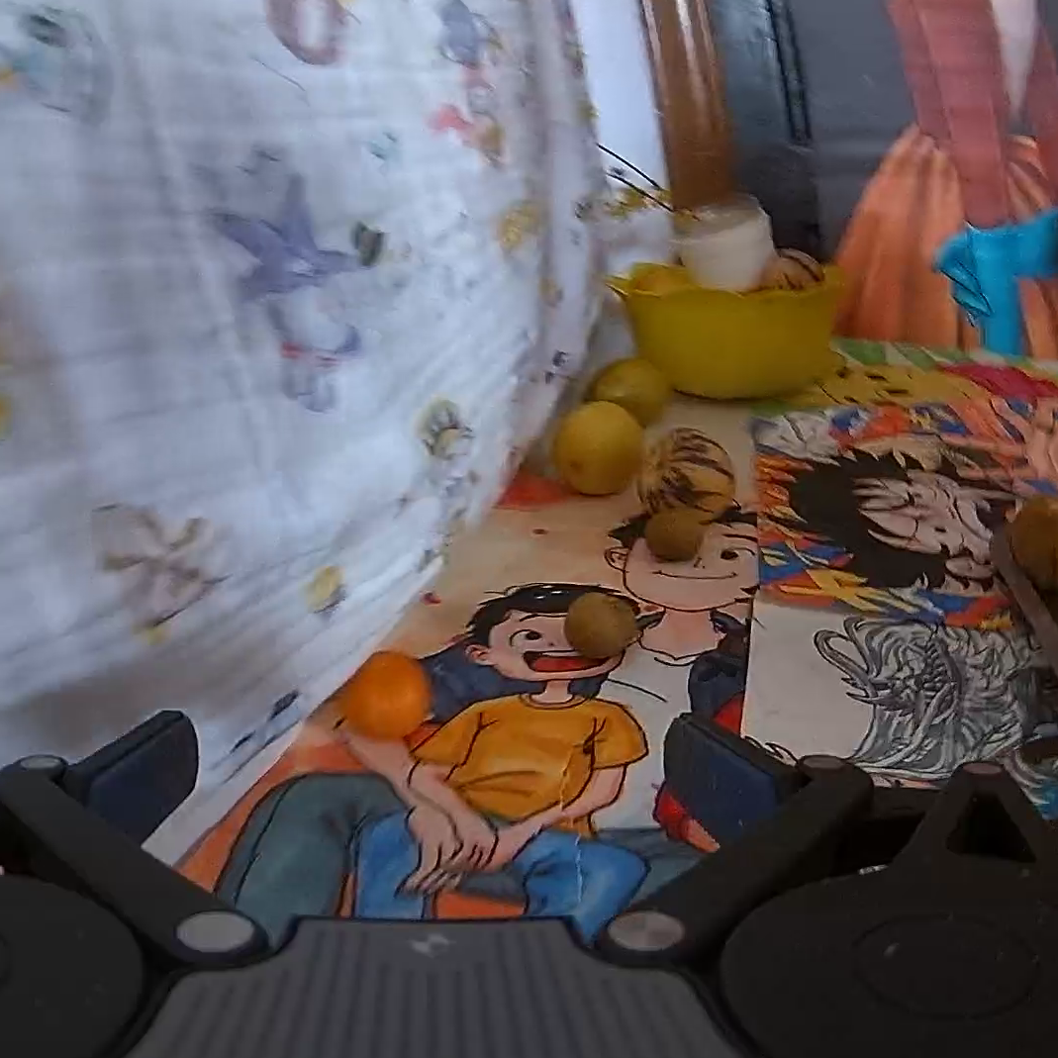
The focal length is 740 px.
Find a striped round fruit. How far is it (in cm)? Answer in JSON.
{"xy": [687, 467], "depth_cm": 35.2}
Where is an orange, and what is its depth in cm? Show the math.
Position in the image: (389, 694)
Edge pixels: (354, 733), (421, 666)
Apparent size = sqrt((421 - 354)**2 + (733 - 666)**2) = 95 px
True size ~ 3.3 cm
Distance = focal length * true size / apparent size = 740 * 3.3 / 95 = 25.7 cm
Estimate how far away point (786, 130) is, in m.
0.74
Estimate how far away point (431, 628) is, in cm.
31.5
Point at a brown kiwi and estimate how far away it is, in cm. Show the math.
Position in the image: (602, 625)
Edge pixels: (601, 593), (601, 658)
Apparent size = 658 - 593 = 65 px
True size ~ 2.5 cm
Distance = focal length * true size / apparent size = 740 * 2.5 / 65 = 28.5 cm
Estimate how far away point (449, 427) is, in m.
0.26
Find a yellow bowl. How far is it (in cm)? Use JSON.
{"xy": [736, 329], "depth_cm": 49.2}
